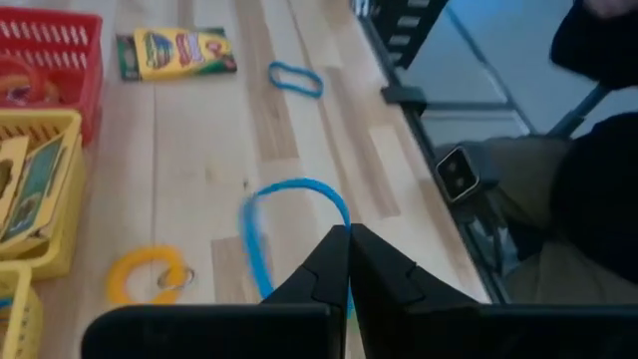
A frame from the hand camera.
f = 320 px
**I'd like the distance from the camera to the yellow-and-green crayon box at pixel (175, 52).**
Around 0.346 meters.

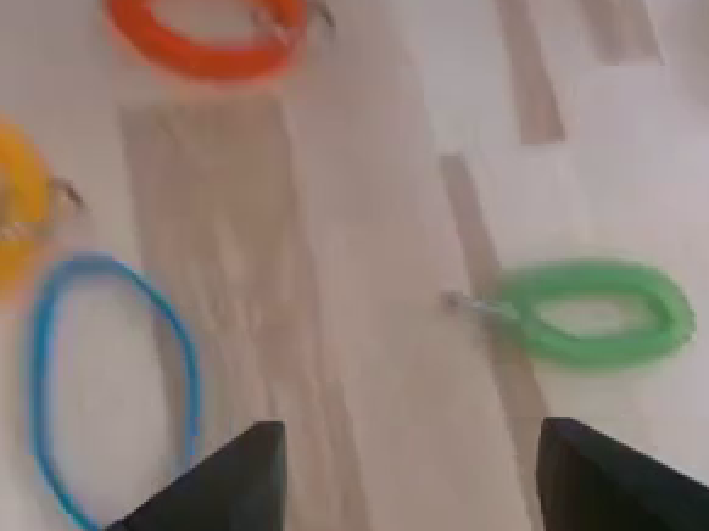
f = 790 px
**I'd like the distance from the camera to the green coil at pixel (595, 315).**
Around 0.232 meters.

